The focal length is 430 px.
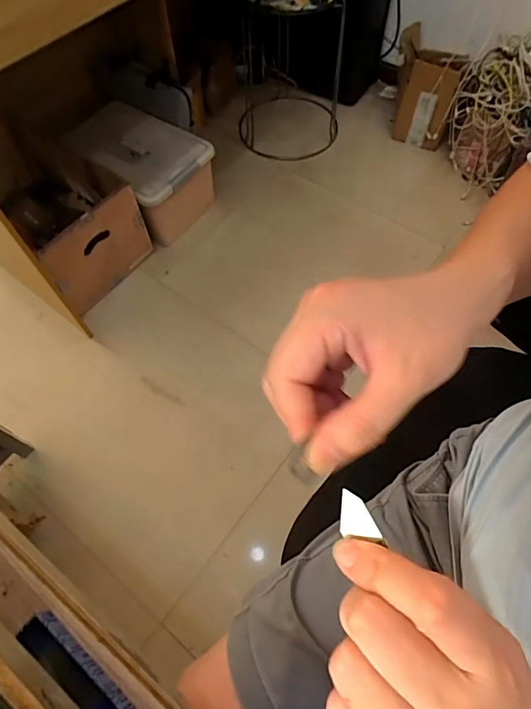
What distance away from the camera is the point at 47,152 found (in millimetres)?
1240

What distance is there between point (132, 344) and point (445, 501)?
0.90 metres

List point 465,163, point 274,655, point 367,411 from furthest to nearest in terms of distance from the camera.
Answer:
point 465,163
point 274,655
point 367,411

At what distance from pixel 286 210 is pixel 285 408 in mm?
1234

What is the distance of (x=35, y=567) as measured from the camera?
0.35 m

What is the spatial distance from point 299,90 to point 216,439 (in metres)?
1.33

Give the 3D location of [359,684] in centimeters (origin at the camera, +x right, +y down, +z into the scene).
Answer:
(3.5, 12.3, 16.0)

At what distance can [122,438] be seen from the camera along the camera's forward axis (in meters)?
1.00

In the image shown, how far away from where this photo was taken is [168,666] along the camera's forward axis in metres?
0.80

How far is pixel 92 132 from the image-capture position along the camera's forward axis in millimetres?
1203

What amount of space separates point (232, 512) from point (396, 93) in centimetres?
151.5

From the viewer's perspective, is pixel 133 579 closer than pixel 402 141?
Yes

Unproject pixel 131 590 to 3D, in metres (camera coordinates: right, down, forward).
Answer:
(-0.266, 0.467, 0.853)

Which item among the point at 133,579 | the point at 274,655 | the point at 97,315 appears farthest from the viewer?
the point at 97,315

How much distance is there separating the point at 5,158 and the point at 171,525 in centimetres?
113.3

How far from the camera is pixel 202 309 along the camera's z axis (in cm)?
119.9

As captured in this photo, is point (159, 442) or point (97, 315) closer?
point (159, 442)

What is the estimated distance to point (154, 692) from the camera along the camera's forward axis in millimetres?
307

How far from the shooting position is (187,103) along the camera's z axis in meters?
1.17

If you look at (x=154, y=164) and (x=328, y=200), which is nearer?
(x=154, y=164)

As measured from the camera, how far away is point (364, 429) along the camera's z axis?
7.59 inches

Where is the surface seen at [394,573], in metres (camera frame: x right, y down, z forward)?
(0.049, 0.084, 0.164)

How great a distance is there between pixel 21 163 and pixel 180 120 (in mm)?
488
